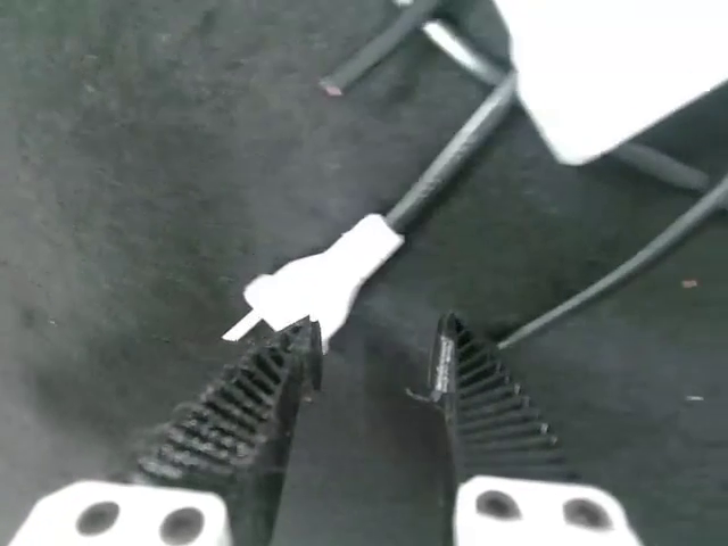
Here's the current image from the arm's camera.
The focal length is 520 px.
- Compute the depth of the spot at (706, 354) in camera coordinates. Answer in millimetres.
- 125 millimetres
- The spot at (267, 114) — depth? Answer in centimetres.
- 13.0 centimetres
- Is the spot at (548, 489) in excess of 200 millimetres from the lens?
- No
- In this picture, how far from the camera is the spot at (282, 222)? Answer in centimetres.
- 13.9 centimetres
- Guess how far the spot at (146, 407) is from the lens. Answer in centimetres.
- 17.2 centimetres
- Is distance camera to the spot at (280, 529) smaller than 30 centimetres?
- Yes
